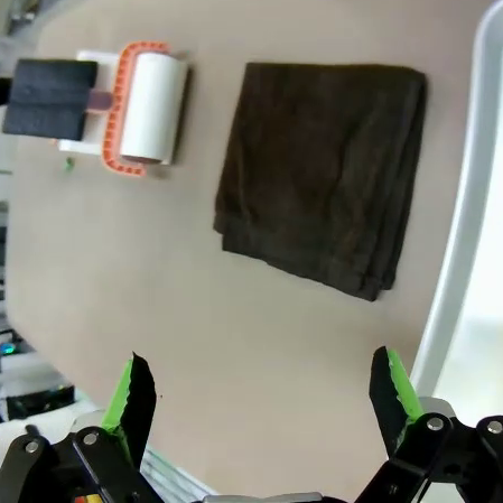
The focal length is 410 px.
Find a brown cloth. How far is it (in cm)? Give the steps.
Position in the image: (314, 199)
Endpoints: (297, 275), (343, 65)
Size in pixels = √((343 - 297)² + (275 - 65)²) = 215 px
Physical size ≈ 16.8 cm
Depth = focal length · physical size / size in pixels = 410 · 16.8 / 215 = 32.0 cm
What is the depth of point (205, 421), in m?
0.382
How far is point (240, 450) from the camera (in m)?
0.355
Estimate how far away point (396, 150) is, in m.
0.261
